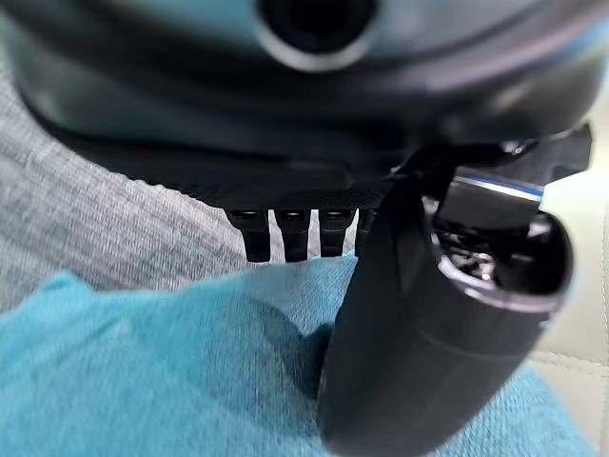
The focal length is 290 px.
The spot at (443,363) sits 61 mm from the camera.
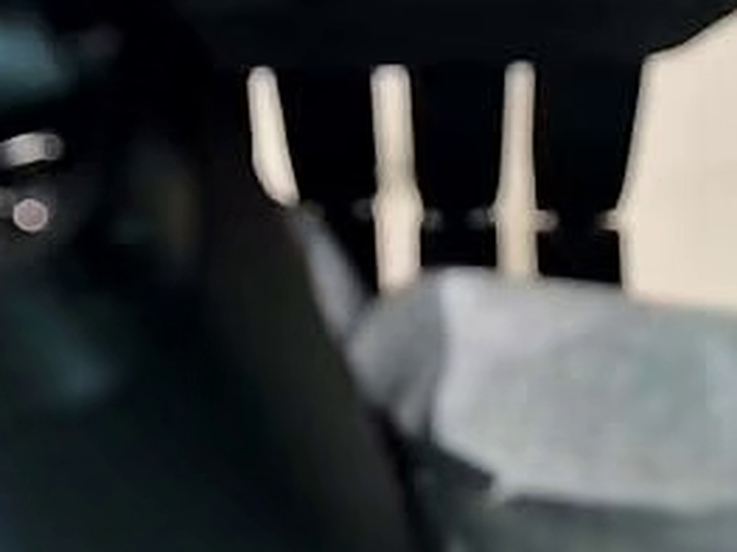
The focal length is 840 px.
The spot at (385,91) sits 132 mm from the camera.
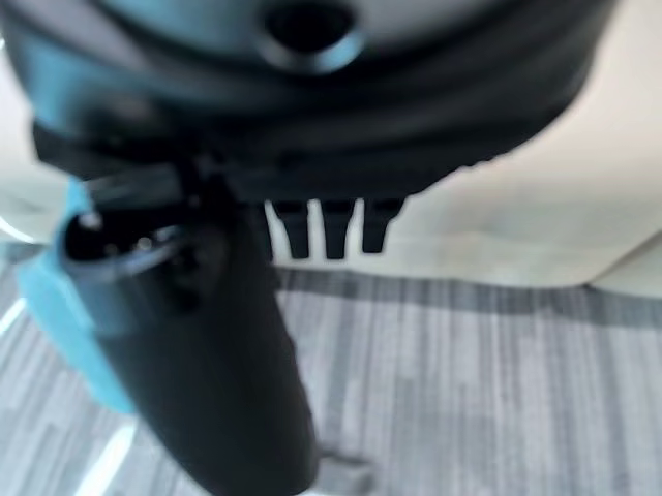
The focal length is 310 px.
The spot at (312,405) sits 597 mm from the camera.
